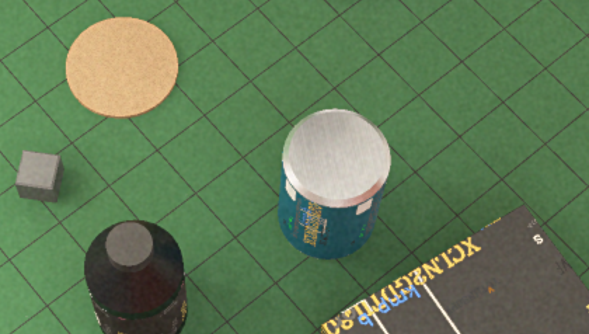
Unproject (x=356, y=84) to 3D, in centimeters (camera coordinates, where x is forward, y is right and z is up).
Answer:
(106.0, 4.9, 6.5)

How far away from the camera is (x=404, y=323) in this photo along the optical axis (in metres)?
0.918

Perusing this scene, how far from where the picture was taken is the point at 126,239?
0.853 m

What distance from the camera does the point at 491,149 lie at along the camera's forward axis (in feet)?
3.419

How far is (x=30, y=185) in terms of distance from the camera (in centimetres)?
98.3

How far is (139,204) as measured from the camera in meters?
1.011

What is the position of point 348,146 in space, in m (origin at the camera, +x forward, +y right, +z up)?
(0.916, 0.037, 0.014)

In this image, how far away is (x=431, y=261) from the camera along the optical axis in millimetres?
937

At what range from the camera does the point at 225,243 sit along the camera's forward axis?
39.39 inches

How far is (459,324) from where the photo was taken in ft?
3.015

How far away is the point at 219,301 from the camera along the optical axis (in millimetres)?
982
